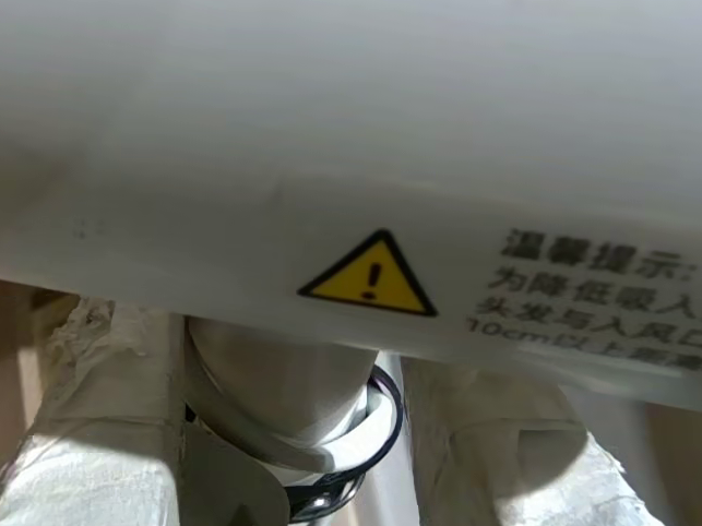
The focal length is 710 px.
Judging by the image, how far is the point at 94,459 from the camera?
0.272 feet

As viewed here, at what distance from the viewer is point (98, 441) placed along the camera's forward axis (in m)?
0.085

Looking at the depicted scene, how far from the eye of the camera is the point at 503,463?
0.306 ft

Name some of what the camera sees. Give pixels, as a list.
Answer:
- white hair dryer (227, 73)

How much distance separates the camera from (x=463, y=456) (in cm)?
9.6

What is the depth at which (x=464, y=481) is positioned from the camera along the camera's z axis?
0.095 meters
